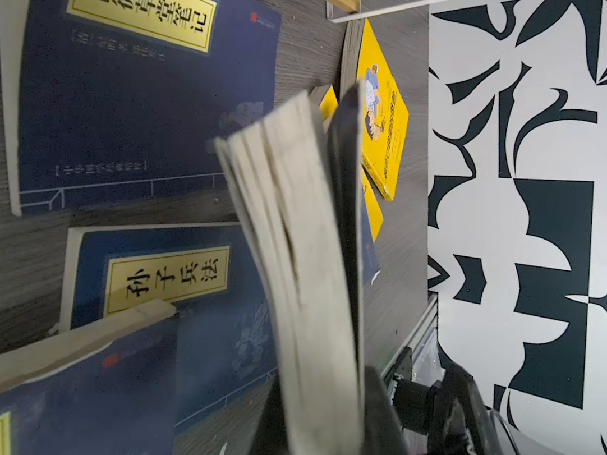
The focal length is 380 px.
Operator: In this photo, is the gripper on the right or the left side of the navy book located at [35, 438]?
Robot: right
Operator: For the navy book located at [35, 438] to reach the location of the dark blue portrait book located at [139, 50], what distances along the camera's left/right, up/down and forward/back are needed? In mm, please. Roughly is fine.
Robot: right 26mm, up 171mm, forward 41mm
